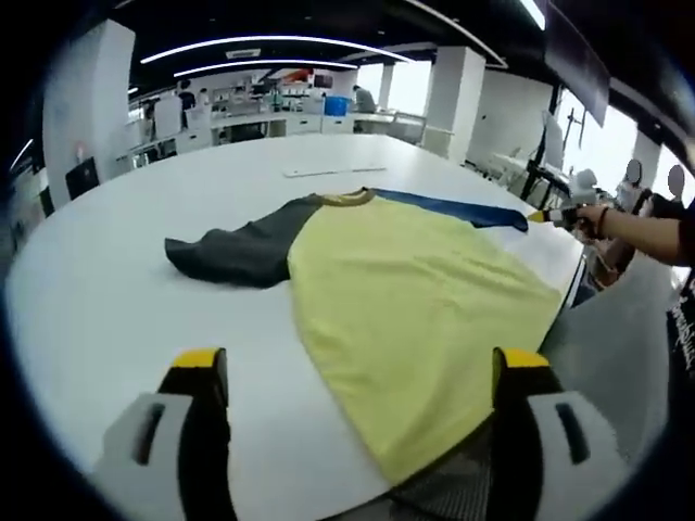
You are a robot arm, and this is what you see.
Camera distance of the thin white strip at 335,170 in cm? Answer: Around 58.3 centimeters
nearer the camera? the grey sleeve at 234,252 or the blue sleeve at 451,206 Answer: The grey sleeve
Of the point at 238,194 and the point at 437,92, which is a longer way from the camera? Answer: The point at 437,92
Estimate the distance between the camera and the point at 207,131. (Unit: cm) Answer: Around 163.0 centimeters
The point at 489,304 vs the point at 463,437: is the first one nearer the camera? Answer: No
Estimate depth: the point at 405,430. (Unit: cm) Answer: Around 13.6 centimeters
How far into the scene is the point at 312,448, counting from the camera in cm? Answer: Around 12.0 centimeters
